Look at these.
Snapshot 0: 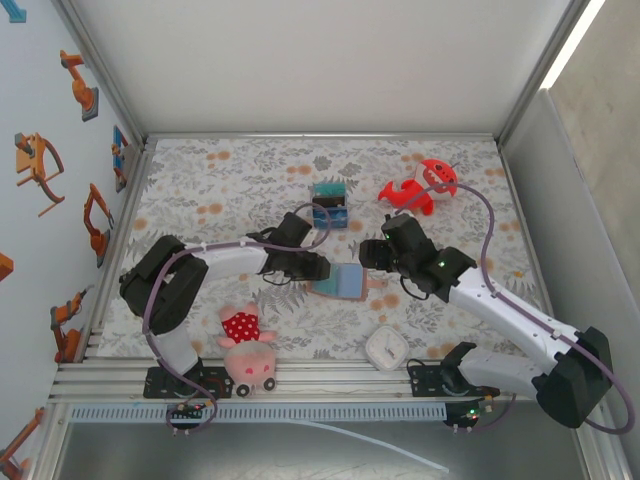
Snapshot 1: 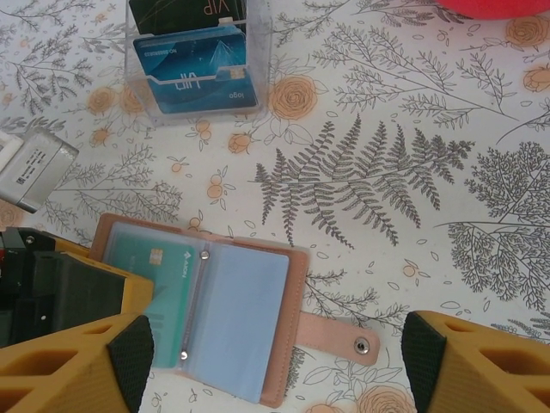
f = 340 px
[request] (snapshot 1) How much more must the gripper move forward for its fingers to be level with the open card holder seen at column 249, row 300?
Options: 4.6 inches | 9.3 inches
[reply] 4.6 inches
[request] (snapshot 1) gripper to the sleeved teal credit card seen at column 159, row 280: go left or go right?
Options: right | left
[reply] left
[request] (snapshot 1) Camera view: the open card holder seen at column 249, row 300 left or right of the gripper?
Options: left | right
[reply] left
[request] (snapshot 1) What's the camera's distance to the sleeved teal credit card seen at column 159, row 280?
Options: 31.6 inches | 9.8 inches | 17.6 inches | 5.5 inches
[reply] 9.8 inches
